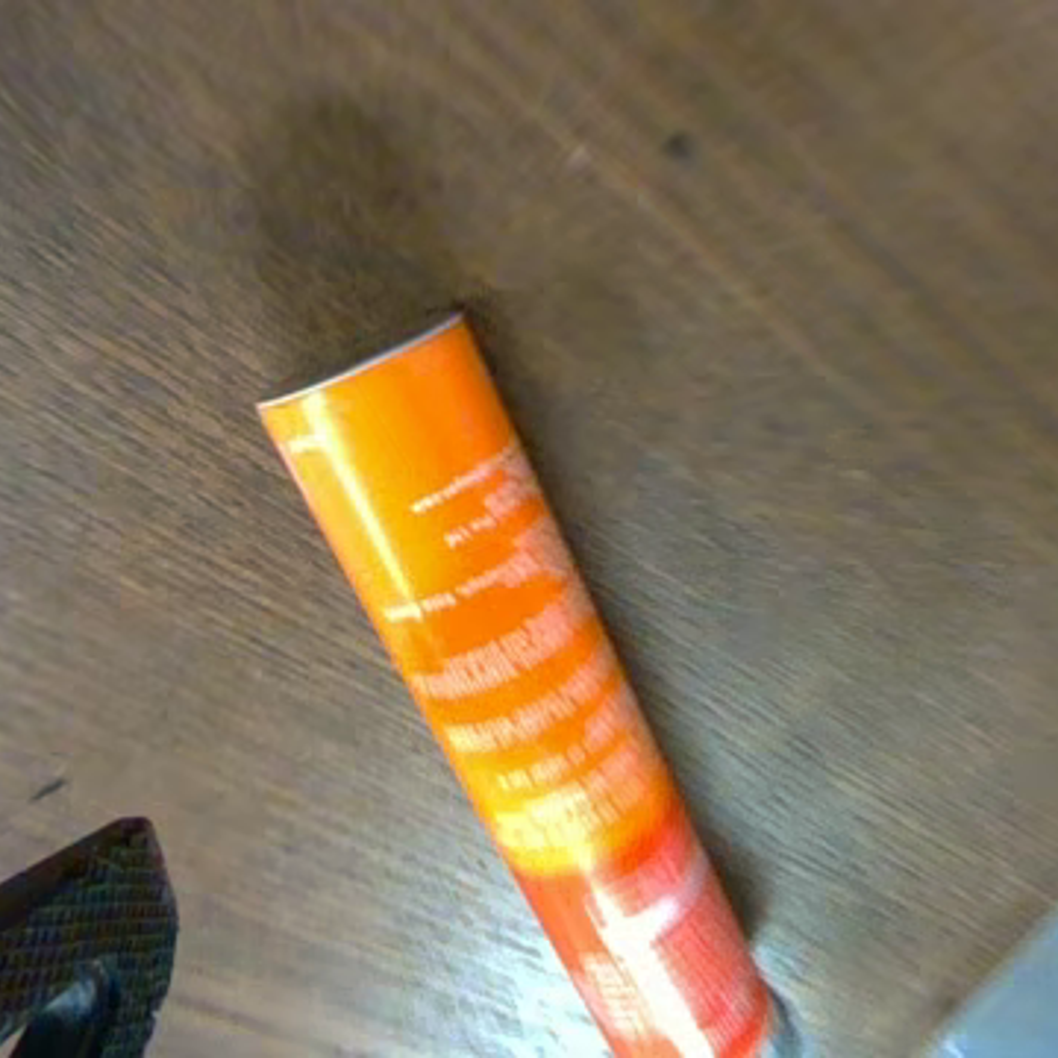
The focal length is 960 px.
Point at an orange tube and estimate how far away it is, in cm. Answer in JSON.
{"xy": [392, 436], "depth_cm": 11.5}
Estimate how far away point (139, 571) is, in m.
0.14
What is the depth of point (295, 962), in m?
0.17
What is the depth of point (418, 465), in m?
0.12
